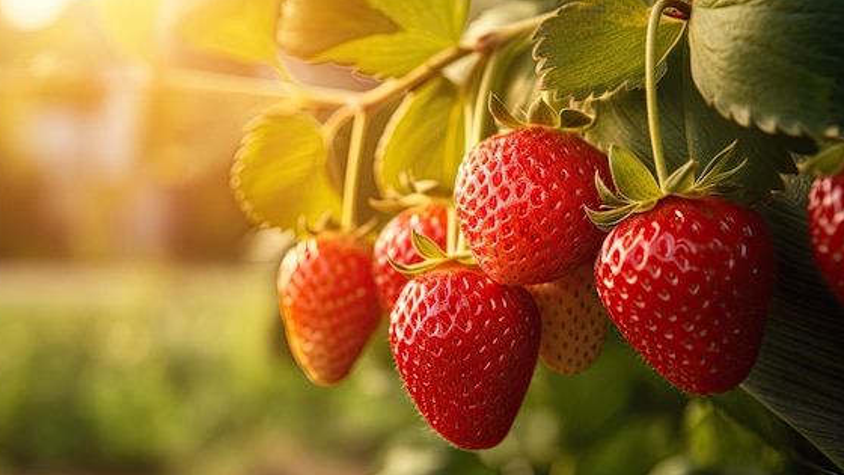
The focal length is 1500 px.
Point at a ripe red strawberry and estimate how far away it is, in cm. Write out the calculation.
Pixel: (691, 288)
Edges: (666, 198), (718, 392)
Size in pixels = sqrt((718 - 666)^2 + (392 - 198)^2) = 201 px
Actual size ≈ 3.9 cm
Distance from the camera = focal length * actual size / size in pixels = 1500 * 3.9 / 201 = 29.1 cm
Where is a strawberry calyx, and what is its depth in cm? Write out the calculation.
Pixel: (656, 189)
Edges: (587, 210), (745, 163)
Size in pixels = sqrt((745 - 587)^2 + (210 - 163)^2) = 165 px
Actual size ≈ 3.2 cm
Distance from the camera = focal length * actual size / size in pixels = 1500 * 3.2 / 165 = 29.1 cm
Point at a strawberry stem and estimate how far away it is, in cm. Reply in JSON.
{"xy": [653, 82], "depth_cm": 28.6}
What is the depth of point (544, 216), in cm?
31.3
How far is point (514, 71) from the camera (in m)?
0.36
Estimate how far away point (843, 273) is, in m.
0.27
